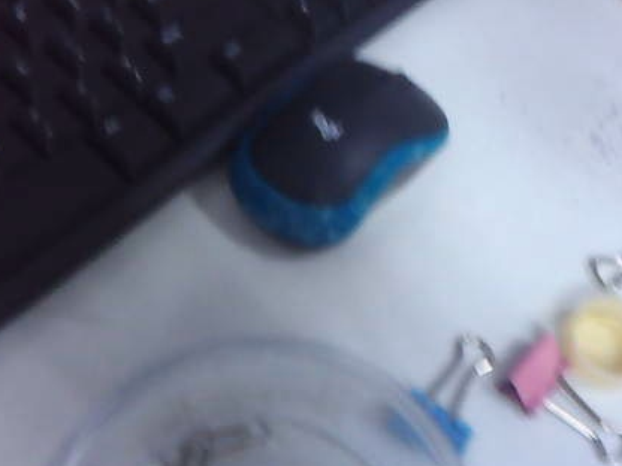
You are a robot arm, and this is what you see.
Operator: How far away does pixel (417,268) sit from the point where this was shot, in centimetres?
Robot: ~25.8 centimetres.
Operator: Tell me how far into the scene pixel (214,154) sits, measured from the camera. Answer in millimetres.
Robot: ~261 millimetres.
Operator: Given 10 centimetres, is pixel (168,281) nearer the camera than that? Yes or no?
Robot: No.
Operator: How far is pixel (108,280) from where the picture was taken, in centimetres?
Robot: ~24.3 centimetres.
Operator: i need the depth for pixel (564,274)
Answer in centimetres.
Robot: ~26.2 centimetres.
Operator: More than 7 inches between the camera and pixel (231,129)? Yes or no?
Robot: Yes.
